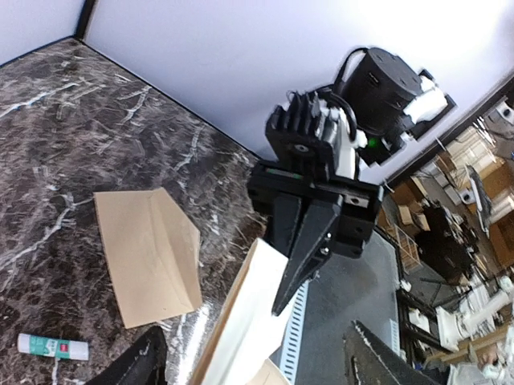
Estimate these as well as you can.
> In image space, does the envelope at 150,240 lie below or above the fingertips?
above
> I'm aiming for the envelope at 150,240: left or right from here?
left
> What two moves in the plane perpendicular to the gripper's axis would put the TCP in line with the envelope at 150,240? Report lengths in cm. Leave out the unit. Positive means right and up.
-16.2, -14.8
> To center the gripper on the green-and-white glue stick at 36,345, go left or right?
left
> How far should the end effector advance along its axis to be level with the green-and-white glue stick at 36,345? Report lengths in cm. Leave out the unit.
6.3
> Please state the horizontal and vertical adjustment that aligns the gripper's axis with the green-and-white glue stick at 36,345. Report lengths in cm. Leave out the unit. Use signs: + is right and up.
-24.9, -16.1
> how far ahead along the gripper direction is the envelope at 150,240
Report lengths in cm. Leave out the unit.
28.4
